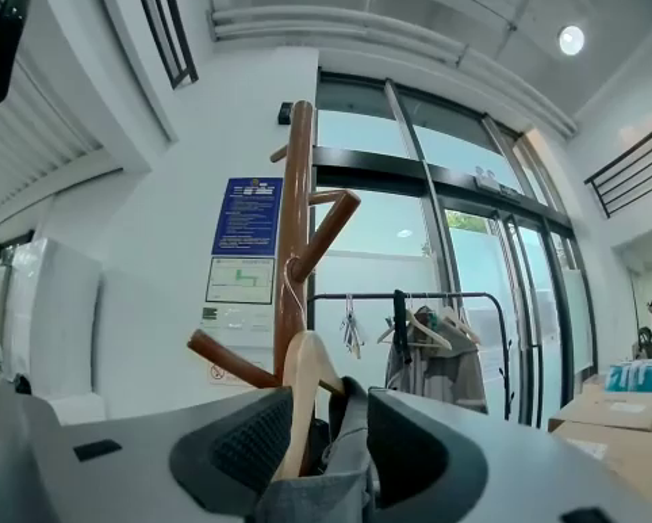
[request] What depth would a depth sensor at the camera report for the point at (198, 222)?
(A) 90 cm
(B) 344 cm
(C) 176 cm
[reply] (A)
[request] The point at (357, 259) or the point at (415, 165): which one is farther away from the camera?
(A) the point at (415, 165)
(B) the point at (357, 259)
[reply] (A)
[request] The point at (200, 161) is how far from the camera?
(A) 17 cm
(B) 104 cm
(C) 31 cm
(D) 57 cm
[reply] (B)
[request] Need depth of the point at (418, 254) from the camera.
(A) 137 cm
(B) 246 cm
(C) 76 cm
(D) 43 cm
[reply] (A)
